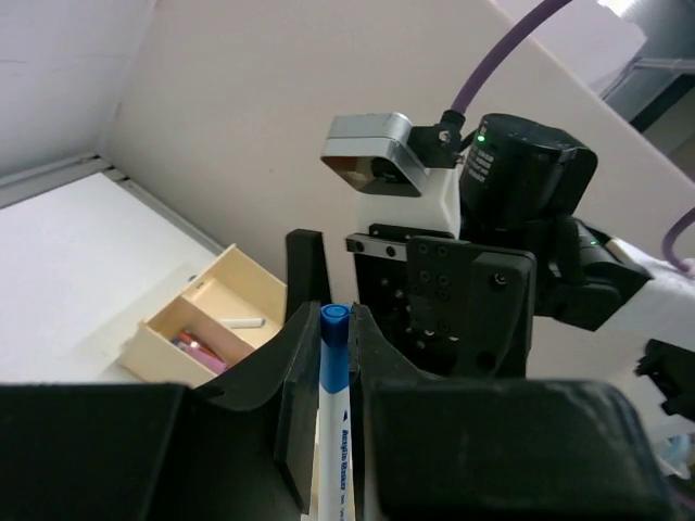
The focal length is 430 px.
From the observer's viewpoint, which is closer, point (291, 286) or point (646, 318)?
point (291, 286)

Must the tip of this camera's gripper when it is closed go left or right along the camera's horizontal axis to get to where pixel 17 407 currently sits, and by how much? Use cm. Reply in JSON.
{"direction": "left", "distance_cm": 1.9}

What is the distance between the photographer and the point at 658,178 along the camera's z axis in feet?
2.104

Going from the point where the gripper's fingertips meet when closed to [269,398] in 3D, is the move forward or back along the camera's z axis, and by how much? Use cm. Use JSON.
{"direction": "back", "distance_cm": 8.2}

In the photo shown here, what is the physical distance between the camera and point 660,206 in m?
0.658

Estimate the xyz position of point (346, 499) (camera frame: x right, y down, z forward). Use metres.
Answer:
(-0.002, 0.105, 0.186)

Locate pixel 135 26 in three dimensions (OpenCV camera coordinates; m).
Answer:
(-0.333, -0.361, 0.649)

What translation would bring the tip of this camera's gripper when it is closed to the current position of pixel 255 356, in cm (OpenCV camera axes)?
(-1.5, 0.3, -5.3)

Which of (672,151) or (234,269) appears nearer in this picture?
(234,269)

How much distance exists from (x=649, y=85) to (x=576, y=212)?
298.9 centimetres

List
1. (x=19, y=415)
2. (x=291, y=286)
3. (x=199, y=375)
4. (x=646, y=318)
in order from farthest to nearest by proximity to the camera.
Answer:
(x=199, y=375)
(x=646, y=318)
(x=291, y=286)
(x=19, y=415)

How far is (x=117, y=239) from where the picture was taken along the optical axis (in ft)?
1.994

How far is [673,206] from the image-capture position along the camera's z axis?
0.655 metres

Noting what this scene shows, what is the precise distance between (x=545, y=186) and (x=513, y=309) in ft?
0.335

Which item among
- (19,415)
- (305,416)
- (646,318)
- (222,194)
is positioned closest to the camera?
(19,415)

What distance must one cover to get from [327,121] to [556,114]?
35.0cm

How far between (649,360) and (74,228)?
2.367ft

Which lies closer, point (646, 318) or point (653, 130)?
point (646, 318)

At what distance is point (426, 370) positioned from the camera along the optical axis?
0.249 metres

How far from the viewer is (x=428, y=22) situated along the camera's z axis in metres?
0.616

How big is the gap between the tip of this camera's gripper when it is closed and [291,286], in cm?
9.4

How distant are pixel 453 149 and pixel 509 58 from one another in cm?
49.6

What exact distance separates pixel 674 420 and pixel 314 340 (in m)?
0.478

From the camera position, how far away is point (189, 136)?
735 millimetres

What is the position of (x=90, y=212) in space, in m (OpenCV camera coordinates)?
(-0.377, -0.070, 0.610)

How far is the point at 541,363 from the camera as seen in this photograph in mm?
852

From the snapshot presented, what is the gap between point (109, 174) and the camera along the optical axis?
0.715 metres
